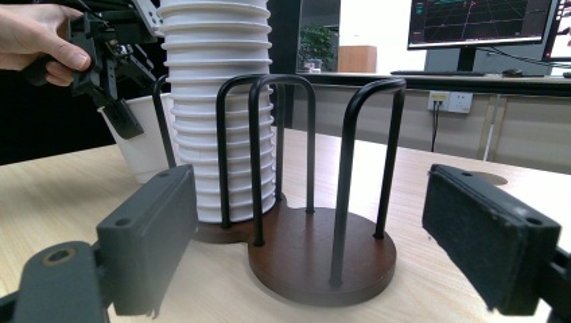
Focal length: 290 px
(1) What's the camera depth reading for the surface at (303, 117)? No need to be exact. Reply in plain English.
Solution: The depth is 177 cm.
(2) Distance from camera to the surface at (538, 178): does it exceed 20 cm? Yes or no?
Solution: yes
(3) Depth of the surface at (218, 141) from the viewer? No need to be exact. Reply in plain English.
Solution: Looks like 21 cm.
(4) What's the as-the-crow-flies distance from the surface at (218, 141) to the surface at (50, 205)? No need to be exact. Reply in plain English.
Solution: It's about 22 cm.
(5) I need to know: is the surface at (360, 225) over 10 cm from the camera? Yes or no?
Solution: yes
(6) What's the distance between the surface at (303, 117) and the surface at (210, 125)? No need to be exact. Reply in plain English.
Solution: I'd say 159 cm.
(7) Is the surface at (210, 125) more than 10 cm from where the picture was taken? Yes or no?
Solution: yes
